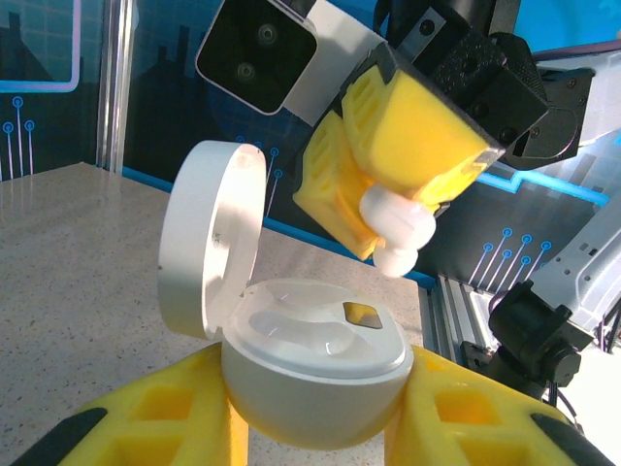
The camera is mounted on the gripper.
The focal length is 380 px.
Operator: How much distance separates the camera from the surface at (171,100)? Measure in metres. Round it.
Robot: 0.74
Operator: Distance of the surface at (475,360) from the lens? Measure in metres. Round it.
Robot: 0.51
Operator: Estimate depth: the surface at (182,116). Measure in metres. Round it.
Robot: 0.75
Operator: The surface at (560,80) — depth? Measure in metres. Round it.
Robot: 0.23
